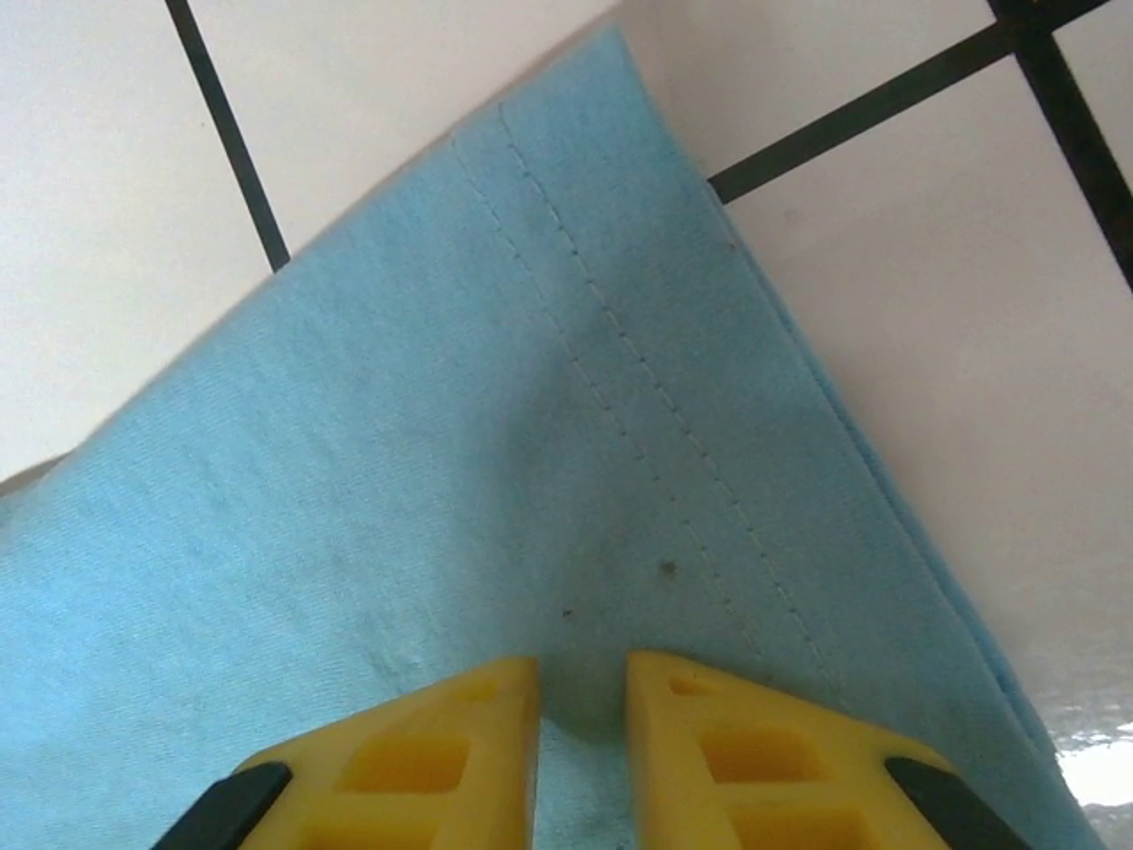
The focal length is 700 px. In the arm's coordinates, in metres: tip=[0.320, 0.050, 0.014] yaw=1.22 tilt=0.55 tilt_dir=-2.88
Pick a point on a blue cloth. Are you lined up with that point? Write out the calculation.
Blue cloth: at (528, 388)
Going straight down, the gripper lands at: (590, 680)
Error right in the picture ≈ -0.008 m
Error up in the picture ≈ 0.041 m
Picture right, in the arm's axes = (cos(yaw), sin(yaw)) = (cos(1.22), sin(1.22)) = (0.344, 0.939)
Picture up, in the arm's axes = (-sin(yaw), cos(yaw)) = (-0.939, 0.344)
Move = error right × picture right + error up × picture up = -0.008 × (0.344, 0.939) + 0.041 × (-0.939, 0.344) = (-0.041, 0.007) m
Target = tip + move = (0.320, 0.050) + (-0.041, 0.007) = (0.279, 0.057) m
Length of the move = √((-0.041)² + 0.007²) = 0.042 m
Lined up (within 0.02 m)? 0.042 ≥ 0.02, so no
